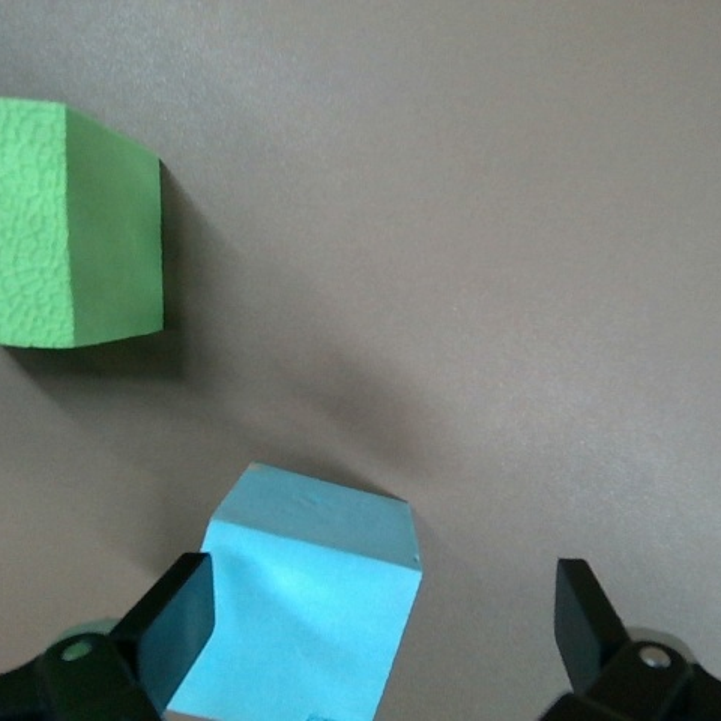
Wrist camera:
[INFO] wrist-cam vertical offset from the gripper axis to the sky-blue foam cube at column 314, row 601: 0.003 m down
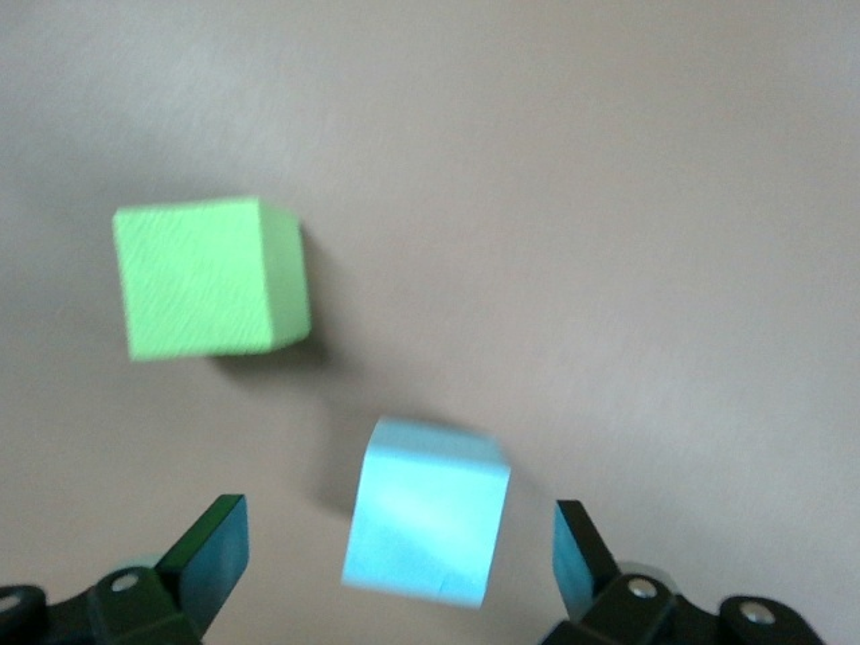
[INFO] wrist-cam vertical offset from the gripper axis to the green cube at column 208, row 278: 0.078 m up
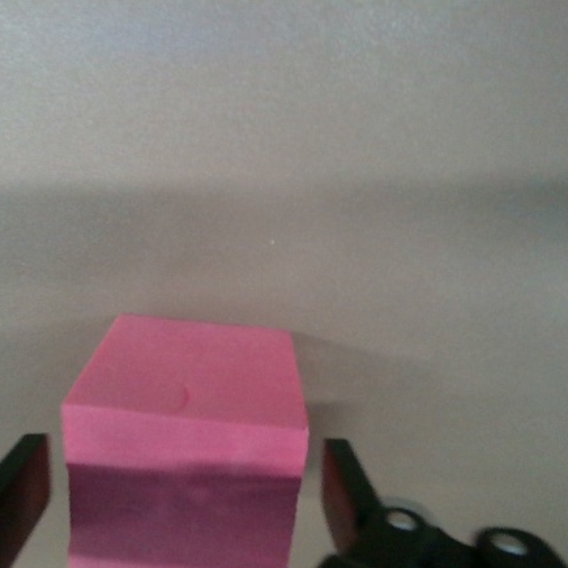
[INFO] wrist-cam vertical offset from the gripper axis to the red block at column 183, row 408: 0.033 m up
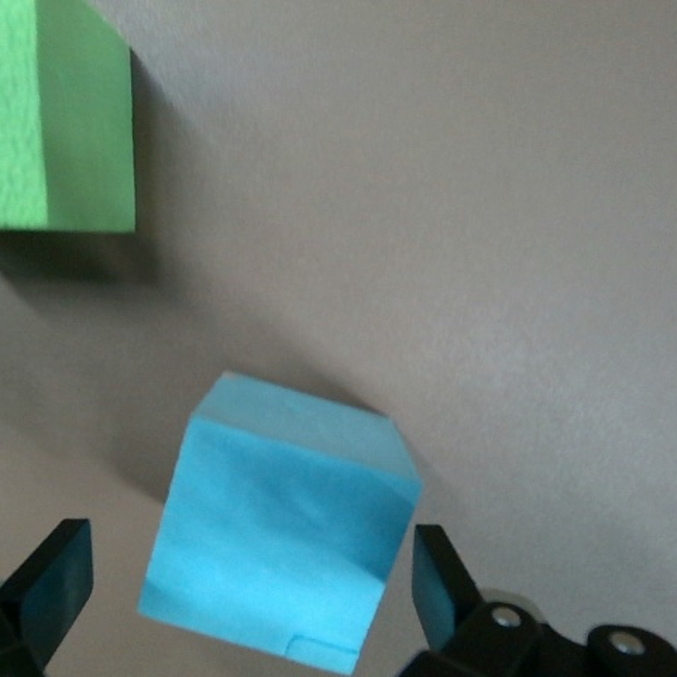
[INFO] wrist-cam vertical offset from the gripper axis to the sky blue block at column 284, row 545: 0.014 m up
